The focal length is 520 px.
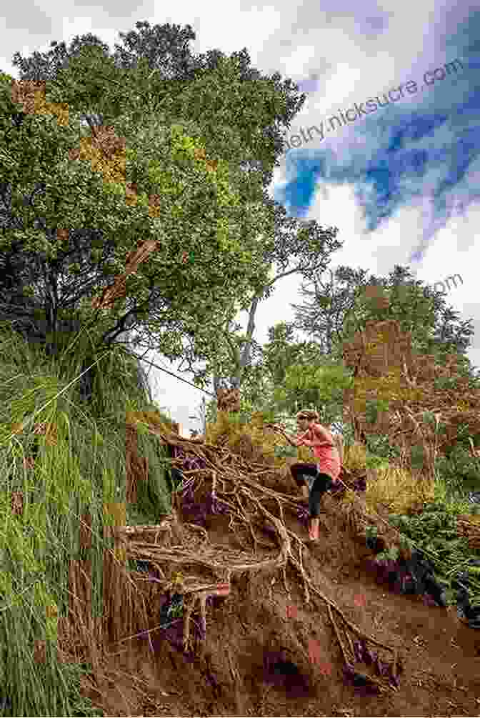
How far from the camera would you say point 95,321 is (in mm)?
4871

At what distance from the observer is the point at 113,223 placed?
471cm

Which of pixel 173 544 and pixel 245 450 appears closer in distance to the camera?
pixel 173 544

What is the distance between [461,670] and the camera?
3.90m

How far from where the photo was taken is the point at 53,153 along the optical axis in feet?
15.4

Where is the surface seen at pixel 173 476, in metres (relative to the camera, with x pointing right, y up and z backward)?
(-0.70, -1.26, -5.50)

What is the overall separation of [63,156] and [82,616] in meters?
3.80

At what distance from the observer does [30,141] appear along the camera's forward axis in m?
4.54

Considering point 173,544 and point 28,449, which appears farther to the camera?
point 173,544

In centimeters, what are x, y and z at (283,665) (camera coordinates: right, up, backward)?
(30, -210, -354)

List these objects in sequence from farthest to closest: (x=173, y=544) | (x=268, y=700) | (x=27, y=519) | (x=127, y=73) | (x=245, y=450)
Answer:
(x=127, y=73), (x=245, y=450), (x=173, y=544), (x=268, y=700), (x=27, y=519)

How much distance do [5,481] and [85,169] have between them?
321 cm

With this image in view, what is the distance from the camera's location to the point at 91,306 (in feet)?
16.2

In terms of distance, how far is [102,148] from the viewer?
206 inches

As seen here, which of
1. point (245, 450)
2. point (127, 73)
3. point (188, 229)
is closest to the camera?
point (188, 229)

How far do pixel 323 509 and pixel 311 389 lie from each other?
6.48 m

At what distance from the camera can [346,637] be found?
3750 millimetres

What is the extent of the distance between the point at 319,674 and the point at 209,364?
3246 mm

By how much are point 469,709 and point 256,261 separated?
174 inches

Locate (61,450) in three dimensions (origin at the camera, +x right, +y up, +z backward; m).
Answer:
(-0.99, -0.51, -2.87)

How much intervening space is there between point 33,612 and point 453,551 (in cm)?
408

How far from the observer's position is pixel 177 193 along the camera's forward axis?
17.6 feet

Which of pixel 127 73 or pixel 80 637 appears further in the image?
pixel 127 73
